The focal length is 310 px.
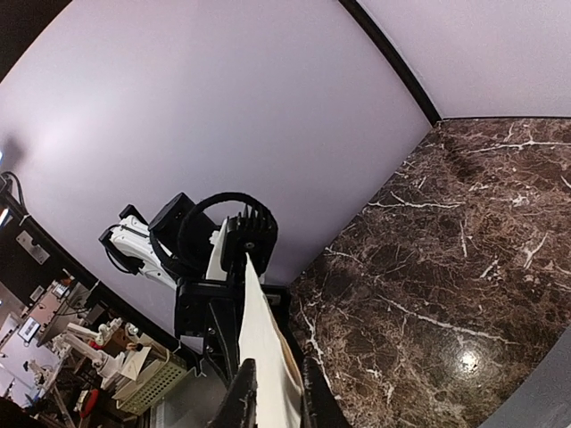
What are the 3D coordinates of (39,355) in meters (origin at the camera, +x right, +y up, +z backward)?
(-2.889, -1.712, -2.665)

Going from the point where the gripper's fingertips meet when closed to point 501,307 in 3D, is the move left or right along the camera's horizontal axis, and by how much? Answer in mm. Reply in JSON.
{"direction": "right", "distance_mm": 306}

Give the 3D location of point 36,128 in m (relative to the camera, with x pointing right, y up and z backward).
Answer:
(-0.590, 0.210, -0.568)

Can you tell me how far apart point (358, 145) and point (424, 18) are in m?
0.386

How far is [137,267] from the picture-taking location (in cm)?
54.3

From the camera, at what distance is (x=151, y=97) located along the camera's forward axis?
2.088ft

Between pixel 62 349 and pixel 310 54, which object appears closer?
pixel 310 54

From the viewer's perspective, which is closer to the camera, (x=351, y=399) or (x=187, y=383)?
(x=351, y=399)

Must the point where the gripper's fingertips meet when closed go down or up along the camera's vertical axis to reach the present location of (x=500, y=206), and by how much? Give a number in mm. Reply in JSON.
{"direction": "up", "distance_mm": 66}

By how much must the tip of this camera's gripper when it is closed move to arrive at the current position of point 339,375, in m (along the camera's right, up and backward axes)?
(0.103, -0.215, -0.358)

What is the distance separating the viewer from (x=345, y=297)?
58.7 centimetres

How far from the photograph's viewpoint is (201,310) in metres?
0.240

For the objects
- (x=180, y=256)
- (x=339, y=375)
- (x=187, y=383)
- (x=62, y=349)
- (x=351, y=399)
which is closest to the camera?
(x=180, y=256)

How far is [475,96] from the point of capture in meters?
0.634

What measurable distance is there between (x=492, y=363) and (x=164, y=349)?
2.683ft

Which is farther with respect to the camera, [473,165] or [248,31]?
[248,31]

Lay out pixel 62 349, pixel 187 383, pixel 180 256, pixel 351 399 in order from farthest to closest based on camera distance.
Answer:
pixel 62 349
pixel 187 383
pixel 351 399
pixel 180 256

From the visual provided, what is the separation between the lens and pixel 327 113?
0.756 metres

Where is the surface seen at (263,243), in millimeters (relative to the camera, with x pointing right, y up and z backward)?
(-10, -21, -216)

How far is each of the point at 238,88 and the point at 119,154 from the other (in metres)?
0.322

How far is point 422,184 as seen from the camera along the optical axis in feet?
2.166

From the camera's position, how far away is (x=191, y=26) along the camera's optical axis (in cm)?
62.2

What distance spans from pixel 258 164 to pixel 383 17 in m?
0.535

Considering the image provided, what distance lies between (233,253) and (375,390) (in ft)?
1.096

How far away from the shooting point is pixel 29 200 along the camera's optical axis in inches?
23.42

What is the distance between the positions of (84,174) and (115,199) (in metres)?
0.102

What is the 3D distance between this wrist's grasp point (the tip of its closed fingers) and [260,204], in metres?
0.139
